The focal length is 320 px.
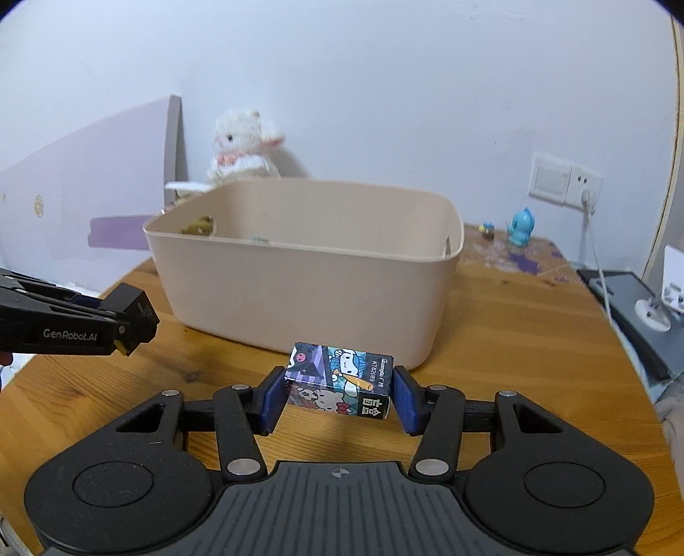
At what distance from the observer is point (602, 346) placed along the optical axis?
306mm

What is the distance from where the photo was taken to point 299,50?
50.2 centimetres

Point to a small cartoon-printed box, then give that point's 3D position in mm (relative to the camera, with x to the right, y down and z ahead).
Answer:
(340, 381), at (-1, 33, 129)

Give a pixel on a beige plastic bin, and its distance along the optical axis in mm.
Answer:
[299, 295], 238 mm

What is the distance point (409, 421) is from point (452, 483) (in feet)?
0.15

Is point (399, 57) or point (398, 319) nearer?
point (398, 319)

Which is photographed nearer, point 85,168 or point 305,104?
point 305,104

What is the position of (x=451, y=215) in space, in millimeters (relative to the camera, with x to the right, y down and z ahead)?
(119, -94, 327)

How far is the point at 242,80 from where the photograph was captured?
556mm

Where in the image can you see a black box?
[131,308]

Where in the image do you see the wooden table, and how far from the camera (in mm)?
(512, 325), 344 mm

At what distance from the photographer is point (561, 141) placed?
1.579 feet

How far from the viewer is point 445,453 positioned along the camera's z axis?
0.06 m

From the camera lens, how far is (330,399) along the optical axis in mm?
131

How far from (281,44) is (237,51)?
10.7 centimetres

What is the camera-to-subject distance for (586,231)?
563 millimetres

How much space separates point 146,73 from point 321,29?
48.6 centimetres

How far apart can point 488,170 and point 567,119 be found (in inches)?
8.72

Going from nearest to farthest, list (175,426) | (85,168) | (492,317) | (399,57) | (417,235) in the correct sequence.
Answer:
(175,426), (492,317), (417,235), (399,57), (85,168)

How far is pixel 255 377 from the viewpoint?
279mm

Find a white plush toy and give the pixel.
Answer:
[244,146]

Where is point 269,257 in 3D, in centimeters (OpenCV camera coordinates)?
(-5.2, -3.1, 22.3)
